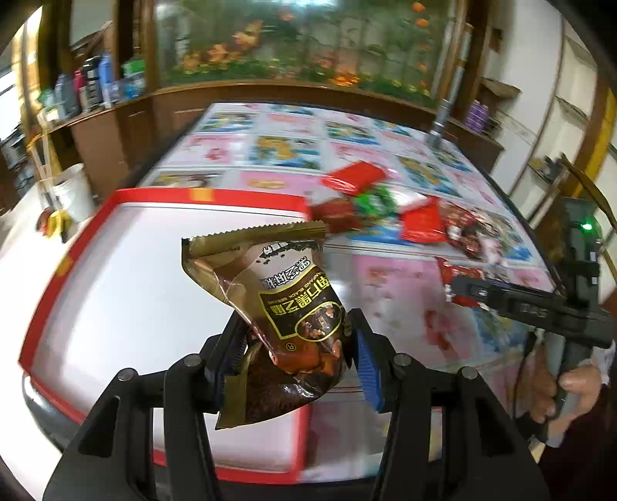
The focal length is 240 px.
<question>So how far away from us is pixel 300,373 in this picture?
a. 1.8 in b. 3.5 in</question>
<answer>b.</answer>
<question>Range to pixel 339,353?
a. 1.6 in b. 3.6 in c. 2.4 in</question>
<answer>b.</answer>
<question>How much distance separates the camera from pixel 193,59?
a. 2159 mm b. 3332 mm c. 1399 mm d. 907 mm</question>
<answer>d.</answer>
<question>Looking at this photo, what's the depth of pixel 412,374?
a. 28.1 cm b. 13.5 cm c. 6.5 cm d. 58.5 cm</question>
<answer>c.</answer>
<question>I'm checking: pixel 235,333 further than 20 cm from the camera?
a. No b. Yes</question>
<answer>a.</answer>
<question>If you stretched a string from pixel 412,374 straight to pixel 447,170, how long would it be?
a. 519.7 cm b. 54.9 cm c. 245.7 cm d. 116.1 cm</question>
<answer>b.</answer>
